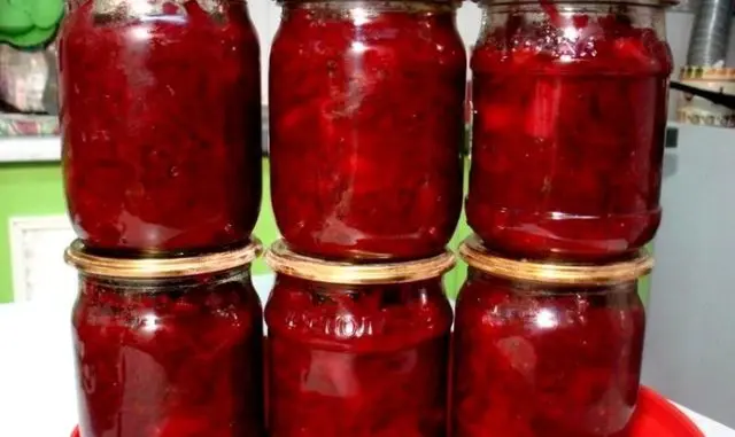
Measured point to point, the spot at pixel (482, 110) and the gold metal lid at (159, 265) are six inches apart.
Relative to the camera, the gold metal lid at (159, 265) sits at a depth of twenty-one inches.
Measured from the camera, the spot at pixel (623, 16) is twenty inches away.
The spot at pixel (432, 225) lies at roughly twenty-one inches from the camera.
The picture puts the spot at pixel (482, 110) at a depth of twenty-two inches.
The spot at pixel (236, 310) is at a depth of twenty-two inches.
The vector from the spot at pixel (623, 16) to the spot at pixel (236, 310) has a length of nine inches.
